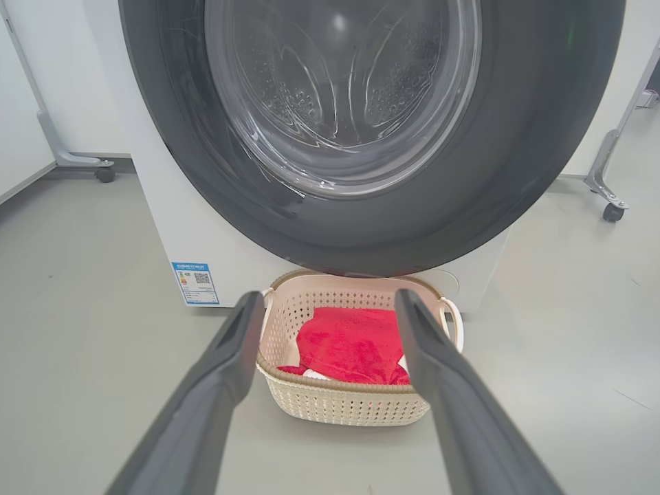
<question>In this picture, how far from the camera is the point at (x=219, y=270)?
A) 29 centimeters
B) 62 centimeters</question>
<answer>B)</answer>
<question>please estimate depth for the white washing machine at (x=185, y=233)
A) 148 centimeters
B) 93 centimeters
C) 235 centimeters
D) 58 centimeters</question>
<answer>D)</answer>
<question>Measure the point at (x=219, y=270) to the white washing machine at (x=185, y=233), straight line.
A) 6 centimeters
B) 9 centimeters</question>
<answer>B)</answer>
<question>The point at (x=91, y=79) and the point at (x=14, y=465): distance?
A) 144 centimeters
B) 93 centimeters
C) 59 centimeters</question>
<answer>B)</answer>
